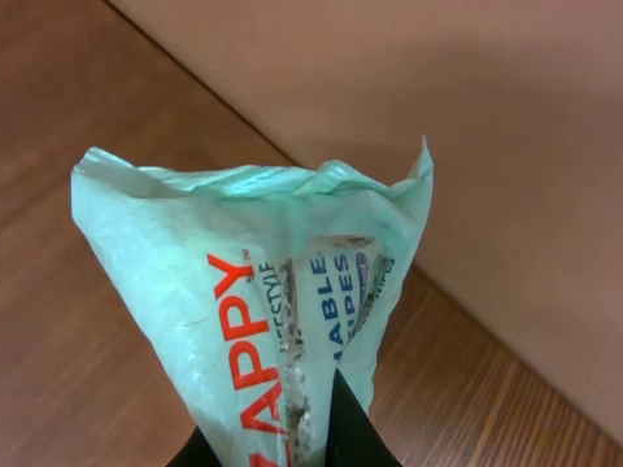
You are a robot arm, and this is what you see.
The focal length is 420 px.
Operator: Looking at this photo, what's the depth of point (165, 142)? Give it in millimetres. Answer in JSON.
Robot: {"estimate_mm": 227}
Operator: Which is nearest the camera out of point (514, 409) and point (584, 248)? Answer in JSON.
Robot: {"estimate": "point (584, 248)"}
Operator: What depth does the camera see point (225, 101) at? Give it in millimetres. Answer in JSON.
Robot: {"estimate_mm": 251}
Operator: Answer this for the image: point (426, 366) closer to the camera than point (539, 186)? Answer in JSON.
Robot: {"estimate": false}
